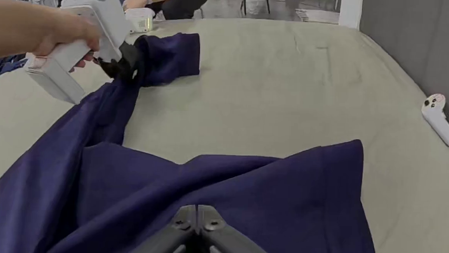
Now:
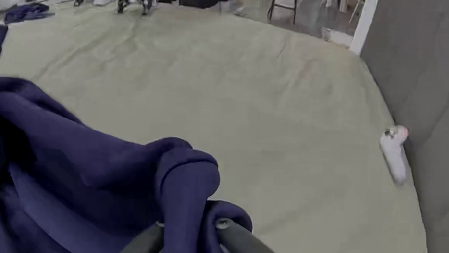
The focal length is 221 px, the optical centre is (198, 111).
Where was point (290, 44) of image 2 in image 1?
[297, 35]
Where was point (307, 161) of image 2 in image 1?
[382, 154]
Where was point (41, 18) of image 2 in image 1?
[20, 67]
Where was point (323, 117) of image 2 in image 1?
[370, 103]
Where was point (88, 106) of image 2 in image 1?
hidden
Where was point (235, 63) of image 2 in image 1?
[262, 68]
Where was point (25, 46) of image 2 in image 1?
[12, 103]
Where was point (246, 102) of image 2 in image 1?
[300, 110]
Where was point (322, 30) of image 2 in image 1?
[296, 12]
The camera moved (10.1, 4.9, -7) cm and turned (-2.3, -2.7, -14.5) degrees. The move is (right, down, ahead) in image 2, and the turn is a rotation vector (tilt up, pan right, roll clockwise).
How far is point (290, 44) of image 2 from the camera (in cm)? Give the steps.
Same point in image 1: (297, 35)
Lens distortion: too large to triangulate
Estimated depth ≈ 72.7 cm
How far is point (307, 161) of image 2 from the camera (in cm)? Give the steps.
Same point in image 1: (382, 154)
Lens distortion: too large to triangulate
Estimated depth ≈ 32.7 cm
